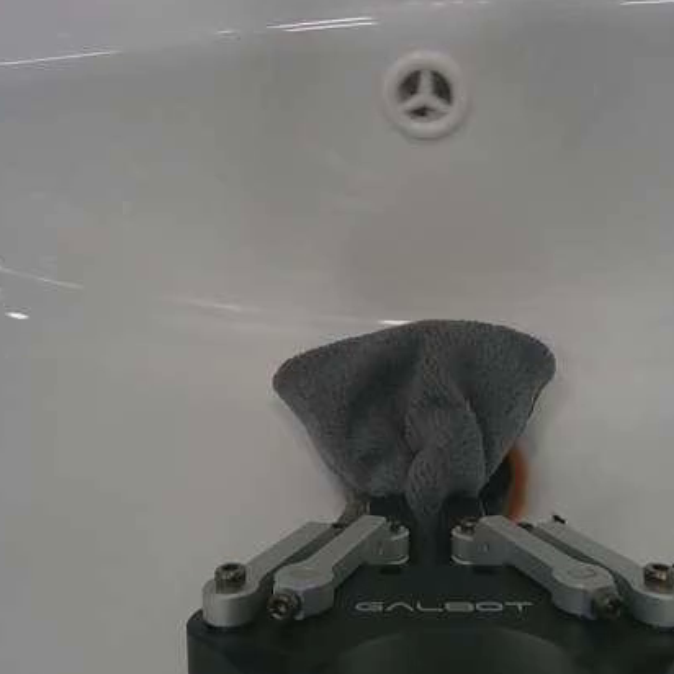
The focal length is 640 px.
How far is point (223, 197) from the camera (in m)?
0.242
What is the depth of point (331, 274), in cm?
25.0
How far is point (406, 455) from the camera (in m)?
0.194
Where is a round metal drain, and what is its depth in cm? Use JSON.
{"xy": [424, 89], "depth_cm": 21.2}
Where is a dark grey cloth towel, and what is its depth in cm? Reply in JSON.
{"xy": [414, 408], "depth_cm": 19.2}
